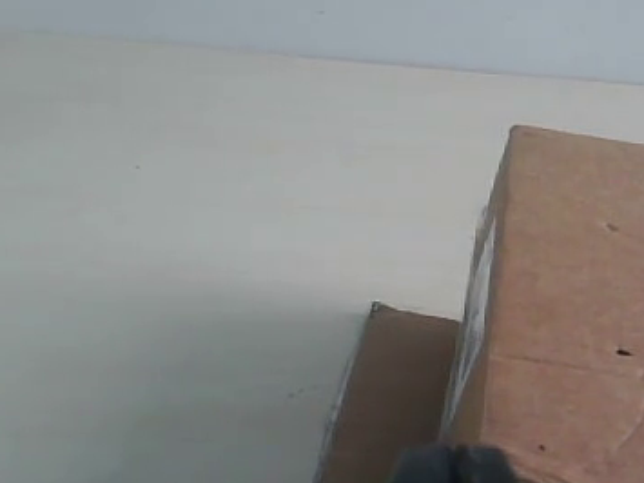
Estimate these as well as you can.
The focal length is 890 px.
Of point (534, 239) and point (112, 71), point (534, 239) is higher.
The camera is 26.7 centimeters above the tabletop.
